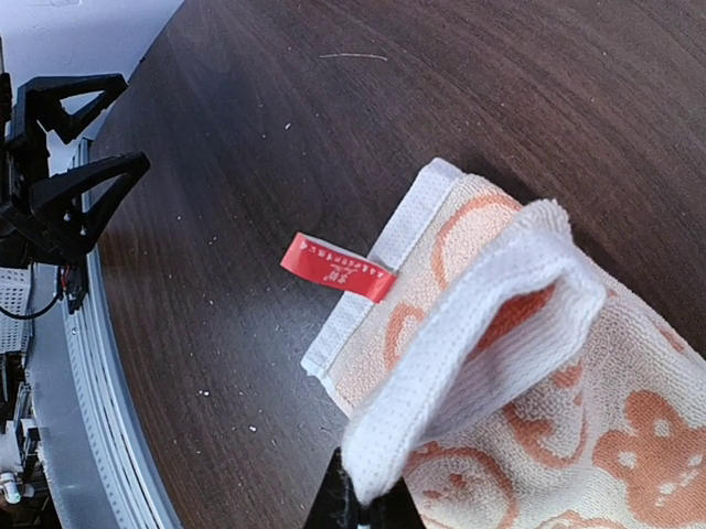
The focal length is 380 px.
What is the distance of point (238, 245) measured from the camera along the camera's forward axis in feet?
0.783

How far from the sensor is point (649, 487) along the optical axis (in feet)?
0.291

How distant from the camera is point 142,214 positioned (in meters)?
0.324

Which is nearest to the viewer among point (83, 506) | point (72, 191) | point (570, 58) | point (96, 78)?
point (570, 58)

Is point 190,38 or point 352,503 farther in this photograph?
point 190,38

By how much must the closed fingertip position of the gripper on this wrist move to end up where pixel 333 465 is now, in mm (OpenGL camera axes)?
(-7, 7, 13)

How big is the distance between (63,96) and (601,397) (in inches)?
14.36

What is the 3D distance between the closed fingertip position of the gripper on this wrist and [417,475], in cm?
5.2

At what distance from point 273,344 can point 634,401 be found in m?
0.184

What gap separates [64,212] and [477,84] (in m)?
0.248

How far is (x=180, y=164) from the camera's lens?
0.296 m

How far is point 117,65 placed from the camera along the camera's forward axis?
16.43 inches

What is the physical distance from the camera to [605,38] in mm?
134

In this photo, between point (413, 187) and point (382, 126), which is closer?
point (413, 187)

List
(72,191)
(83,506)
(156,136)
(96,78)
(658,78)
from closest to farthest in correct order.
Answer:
(658,78), (72,191), (96,78), (156,136), (83,506)

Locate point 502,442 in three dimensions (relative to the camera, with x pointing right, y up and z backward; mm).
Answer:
(51, -64, -115)

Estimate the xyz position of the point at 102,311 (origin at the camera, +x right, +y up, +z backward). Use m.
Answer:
(-0.292, -0.056, -0.355)

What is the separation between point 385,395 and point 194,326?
0.218 meters

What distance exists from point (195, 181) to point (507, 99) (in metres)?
0.236

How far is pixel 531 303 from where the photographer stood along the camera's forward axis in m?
0.113

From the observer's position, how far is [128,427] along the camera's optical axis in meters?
0.301

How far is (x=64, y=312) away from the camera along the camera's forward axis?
1.413ft

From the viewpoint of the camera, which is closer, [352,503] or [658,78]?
[352,503]

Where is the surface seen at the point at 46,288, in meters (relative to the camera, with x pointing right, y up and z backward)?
(-0.553, -0.046, -0.503)

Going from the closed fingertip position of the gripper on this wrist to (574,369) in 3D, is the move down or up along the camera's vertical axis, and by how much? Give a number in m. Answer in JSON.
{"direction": "up", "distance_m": 0.018}

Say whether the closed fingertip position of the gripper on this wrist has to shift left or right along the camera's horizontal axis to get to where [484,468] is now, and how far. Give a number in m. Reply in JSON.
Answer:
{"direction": "right", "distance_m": 0.044}

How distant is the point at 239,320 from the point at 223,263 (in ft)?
0.139
